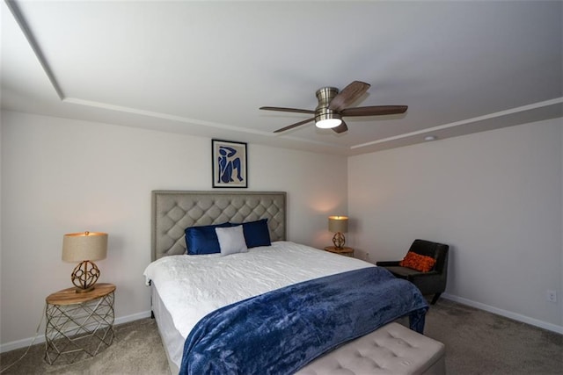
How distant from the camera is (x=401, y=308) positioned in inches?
81.4

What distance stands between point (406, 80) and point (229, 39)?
142 centimetres

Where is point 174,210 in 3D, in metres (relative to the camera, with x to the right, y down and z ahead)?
(-1.40, 0.30, 3.25)

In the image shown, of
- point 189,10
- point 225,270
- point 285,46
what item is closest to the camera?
point 189,10

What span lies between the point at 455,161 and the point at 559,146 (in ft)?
3.38

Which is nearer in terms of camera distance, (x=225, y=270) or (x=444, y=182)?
(x=225, y=270)

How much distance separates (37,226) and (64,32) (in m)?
2.15

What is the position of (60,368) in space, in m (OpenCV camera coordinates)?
(-1.91, 1.57, 2.14)

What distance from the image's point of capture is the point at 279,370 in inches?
56.1

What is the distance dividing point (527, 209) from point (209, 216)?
4022 millimetres

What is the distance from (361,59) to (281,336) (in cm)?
187

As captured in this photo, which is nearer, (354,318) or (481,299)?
(354,318)

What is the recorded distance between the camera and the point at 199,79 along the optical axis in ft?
6.54

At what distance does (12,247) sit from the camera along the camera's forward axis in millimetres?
2455

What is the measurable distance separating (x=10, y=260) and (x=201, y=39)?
9.50 ft

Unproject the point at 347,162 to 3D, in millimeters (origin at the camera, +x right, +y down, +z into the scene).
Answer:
(1430, -549, 5324)

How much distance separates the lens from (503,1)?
122 cm

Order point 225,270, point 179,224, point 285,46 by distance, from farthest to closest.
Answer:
point 179,224, point 225,270, point 285,46

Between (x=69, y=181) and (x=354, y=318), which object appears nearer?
(x=354, y=318)

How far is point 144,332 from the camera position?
2.73 metres

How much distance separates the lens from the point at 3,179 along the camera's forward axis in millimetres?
2430

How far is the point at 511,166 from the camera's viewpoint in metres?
3.11

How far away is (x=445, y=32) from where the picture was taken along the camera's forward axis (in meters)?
1.43
